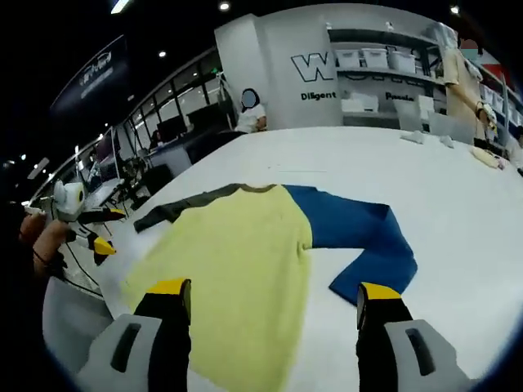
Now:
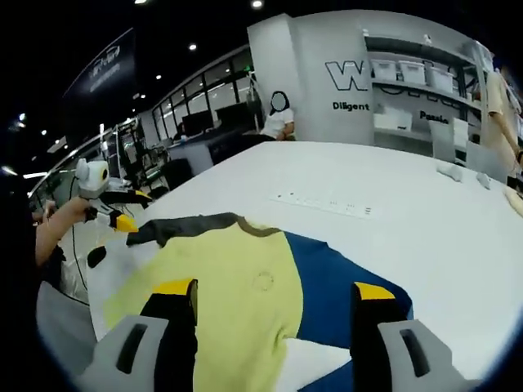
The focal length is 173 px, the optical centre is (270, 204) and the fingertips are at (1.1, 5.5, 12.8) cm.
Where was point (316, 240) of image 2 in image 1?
[307, 187]
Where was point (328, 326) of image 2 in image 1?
[335, 234]
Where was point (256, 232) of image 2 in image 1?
[259, 190]
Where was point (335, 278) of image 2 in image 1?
[328, 206]
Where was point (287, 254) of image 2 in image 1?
[287, 198]
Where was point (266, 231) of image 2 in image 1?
[267, 187]
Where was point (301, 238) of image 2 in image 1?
[295, 186]
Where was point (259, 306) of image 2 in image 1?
[276, 234]
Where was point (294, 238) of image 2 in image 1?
[290, 187]
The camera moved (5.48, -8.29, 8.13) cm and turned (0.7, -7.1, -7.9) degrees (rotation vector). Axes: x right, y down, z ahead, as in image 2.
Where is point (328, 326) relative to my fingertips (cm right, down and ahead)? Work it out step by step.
Same point in image 1: (335, 234)
Lens distortion: too large to triangulate
Estimated depth ≈ 16.7 cm
Right of the camera ≈ 7.2 cm
Down from the camera ≈ 15.1 cm
Offset = (right, down, depth) - fingertips = (7.2, 15.1, 16.7) - (1.1, 5.5, 12.8) = (6.1, 9.6, 3.9) cm
Is that point where the fingertips would close? no
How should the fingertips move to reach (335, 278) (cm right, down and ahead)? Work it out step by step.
Same point in image 1: (328, 206)
Lens distortion: too large to triangulate
Estimated depth ≈ 22.6 cm
Right of the camera ≈ 9.5 cm
Down from the camera ≈ 10.8 cm
Offset = (right, down, depth) - fingertips = (9.5, 10.8, 22.6) - (1.1, 5.5, 12.8) = (8.4, 5.3, 9.8) cm
Is that point where the fingertips would close? no
